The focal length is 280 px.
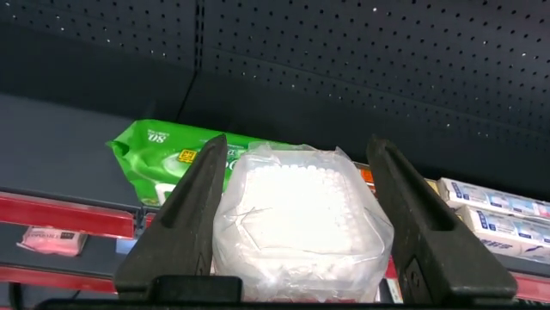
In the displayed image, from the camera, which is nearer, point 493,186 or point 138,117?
point 138,117

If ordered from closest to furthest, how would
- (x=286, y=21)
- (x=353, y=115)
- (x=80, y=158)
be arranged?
1. (x=80, y=158)
2. (x=286, y=21)
3. (x=353, y=115)

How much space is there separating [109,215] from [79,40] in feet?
1.149

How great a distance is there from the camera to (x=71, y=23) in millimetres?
470

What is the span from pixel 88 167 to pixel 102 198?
0.171 feet

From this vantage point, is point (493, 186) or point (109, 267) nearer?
point (493, 186)

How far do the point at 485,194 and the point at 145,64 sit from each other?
609 millimetres

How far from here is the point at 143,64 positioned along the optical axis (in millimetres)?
499

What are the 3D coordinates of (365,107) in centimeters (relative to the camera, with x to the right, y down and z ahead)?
(18.9, -10.0, 57.0)

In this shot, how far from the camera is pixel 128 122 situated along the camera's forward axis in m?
0.418

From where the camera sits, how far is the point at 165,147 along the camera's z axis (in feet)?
0.932

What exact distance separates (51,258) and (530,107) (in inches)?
43.00

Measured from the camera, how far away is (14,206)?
0.325 metres

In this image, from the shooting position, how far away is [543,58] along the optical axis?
47.8 cm

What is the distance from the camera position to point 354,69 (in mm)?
511

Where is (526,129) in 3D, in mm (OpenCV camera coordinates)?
(548, -58, 593)

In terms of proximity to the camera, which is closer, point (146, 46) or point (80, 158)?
point (80, 158)

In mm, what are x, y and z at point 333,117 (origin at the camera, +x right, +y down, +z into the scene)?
(117, -74, 539)

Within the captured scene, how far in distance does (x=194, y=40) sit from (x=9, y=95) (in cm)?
28.2

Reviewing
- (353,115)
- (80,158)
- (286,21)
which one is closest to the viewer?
(80,158)

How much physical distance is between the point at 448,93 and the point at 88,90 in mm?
640

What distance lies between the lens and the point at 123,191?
0.352 meters

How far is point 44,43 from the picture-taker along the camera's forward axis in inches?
18.43
